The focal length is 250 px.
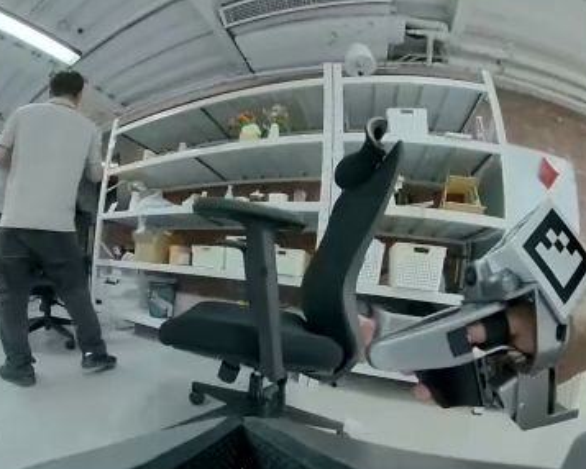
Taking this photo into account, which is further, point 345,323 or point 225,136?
point 225,136

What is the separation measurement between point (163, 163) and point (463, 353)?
2108 millimetres

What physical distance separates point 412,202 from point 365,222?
1292 mm

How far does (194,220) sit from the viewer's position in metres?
1.88

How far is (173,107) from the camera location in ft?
9.30

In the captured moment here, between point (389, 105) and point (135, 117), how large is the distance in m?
3.05

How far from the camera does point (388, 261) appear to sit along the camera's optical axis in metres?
1.41

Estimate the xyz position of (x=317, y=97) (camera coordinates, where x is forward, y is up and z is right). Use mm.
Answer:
(1731, 961, 194)

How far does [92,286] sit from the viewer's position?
1.77 m

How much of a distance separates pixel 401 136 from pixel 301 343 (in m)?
1.34

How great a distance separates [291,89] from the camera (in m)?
1.65

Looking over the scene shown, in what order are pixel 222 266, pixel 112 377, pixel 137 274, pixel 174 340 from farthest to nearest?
1. pixel 137 274
2. pixel 222 266
3. pixel 112 377
4. pixel 174 340

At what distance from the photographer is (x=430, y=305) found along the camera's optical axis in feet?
4.73

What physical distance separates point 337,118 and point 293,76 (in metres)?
1.23

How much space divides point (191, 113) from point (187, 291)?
1.55 metres

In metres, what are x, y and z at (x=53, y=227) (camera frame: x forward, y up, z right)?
(0.794, 0.094, -1.031)

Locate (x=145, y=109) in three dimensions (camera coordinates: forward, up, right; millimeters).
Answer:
(2784, 1718, -1783)

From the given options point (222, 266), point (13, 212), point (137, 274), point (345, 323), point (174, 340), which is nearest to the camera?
point (174, 340)

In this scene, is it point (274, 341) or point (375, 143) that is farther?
point (375, 143)

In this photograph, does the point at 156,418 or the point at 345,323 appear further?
the point at 156,418

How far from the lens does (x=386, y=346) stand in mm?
176

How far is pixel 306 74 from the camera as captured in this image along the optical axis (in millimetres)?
2311

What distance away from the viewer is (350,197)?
3.168 feet
